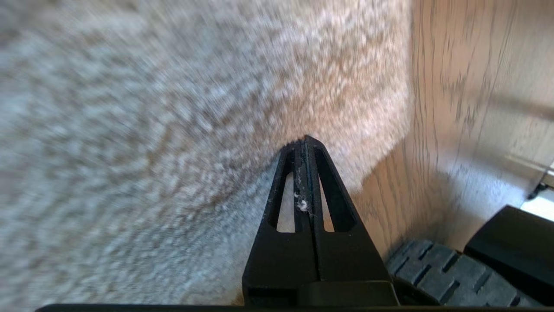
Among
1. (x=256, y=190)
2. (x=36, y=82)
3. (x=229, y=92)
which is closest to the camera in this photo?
(x=36, y=82)

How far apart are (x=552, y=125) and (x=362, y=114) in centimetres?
58.6

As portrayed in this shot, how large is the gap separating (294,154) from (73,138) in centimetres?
7.4

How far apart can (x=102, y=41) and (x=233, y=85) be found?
3.8 centimetres

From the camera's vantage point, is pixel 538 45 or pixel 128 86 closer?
pixel 128 86

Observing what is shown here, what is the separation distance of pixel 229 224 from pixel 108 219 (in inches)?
1.84

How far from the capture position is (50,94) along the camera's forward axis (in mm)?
66

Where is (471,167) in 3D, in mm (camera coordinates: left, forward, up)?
(-232, 334, -8)

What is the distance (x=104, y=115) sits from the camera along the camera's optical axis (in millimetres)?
74

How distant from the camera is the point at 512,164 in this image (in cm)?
46.3

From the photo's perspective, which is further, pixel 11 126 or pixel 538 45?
pixel 538 45

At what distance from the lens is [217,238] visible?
120mm

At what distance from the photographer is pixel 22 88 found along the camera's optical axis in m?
0.063

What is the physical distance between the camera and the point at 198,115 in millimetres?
89

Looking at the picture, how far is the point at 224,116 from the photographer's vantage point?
0.095 m

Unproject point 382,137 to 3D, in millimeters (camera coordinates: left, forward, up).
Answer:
(-65, 173, 15)

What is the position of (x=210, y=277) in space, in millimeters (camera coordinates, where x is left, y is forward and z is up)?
(31, 128, -53)

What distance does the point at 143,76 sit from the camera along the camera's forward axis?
0.247 ft

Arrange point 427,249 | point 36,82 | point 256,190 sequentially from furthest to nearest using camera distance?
1. point 427,249
2. point 256,190
3. point 36,82

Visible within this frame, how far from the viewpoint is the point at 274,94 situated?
0.105m

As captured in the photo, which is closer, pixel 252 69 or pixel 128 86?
pixel 128 86

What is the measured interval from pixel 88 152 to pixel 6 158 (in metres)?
0.016

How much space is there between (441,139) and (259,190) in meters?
0.197
